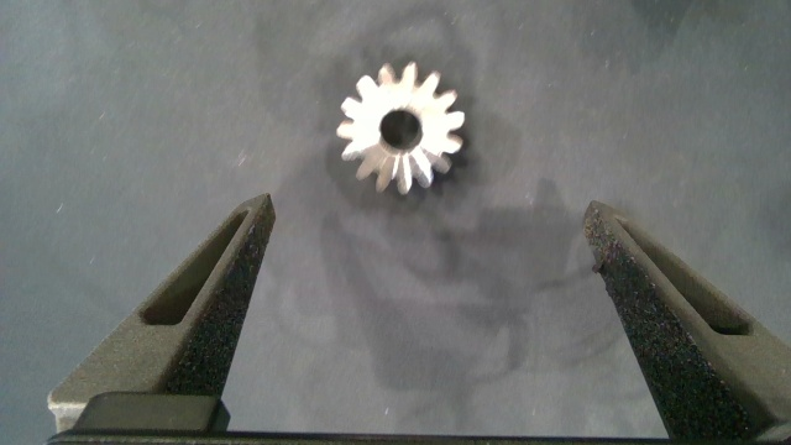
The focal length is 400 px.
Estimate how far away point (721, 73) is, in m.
0.160
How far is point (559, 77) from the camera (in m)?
0.158
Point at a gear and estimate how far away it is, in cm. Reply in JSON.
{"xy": [402, 124], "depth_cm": 15.5}
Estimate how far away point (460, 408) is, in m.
0.211
